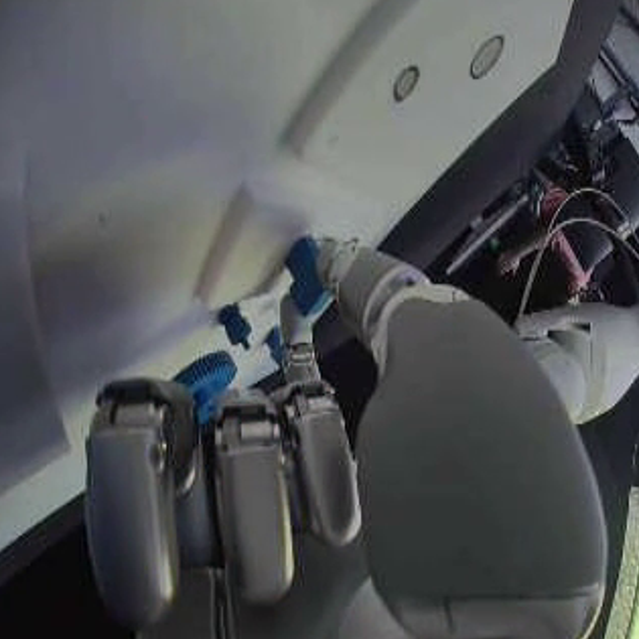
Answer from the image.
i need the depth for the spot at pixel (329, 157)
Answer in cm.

The camera is 10.1 cm from the spot at pixel (329, 157).

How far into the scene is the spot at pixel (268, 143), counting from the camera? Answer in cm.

It's 8.3 cm away.

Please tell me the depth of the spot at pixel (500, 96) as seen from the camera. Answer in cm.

I'd estimate 12.9 cm.

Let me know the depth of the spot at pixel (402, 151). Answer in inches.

Somewhere near 5.1 in.

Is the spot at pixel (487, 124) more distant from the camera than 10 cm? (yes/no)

Yes.

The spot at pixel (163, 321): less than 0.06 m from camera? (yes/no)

No.

